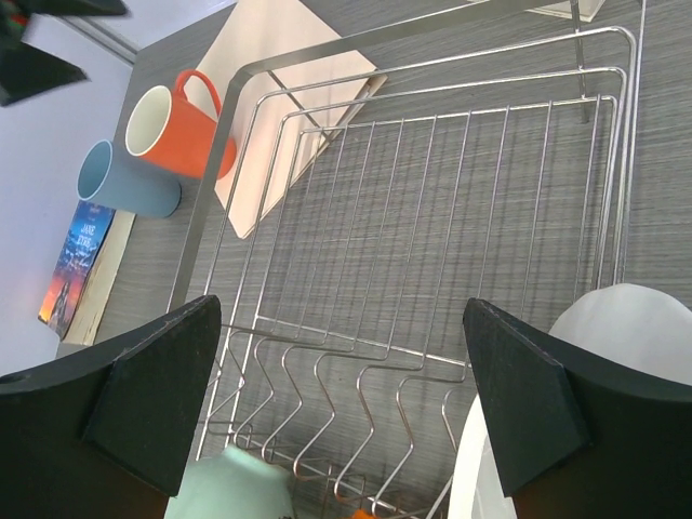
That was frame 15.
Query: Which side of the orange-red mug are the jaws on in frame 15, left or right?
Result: right
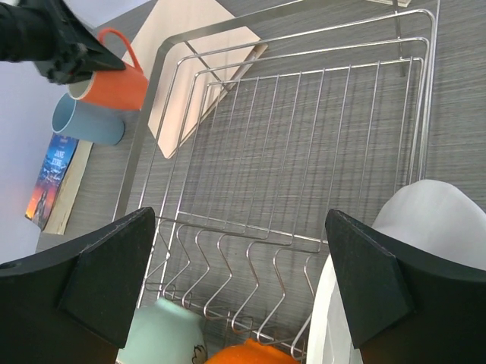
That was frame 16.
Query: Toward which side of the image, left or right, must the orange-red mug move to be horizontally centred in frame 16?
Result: right
